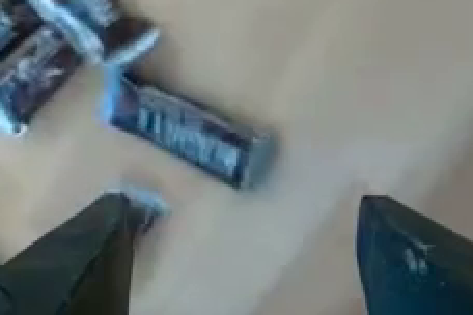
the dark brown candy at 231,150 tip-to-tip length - 82 millimetres.
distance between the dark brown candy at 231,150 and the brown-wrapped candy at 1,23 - 136 millimetres.
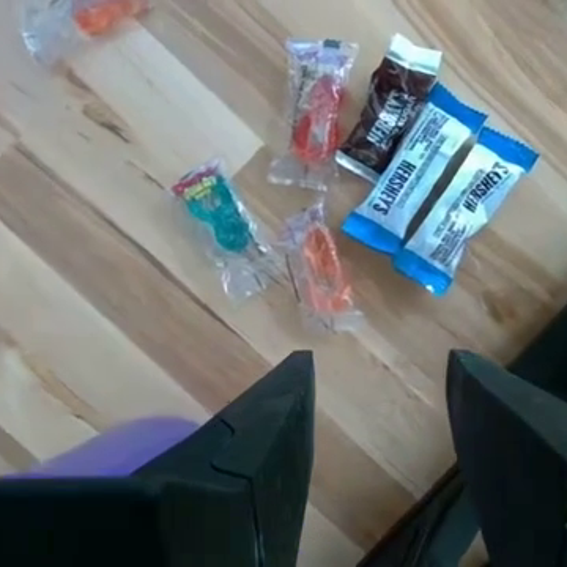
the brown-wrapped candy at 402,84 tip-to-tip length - 73 millimetres.
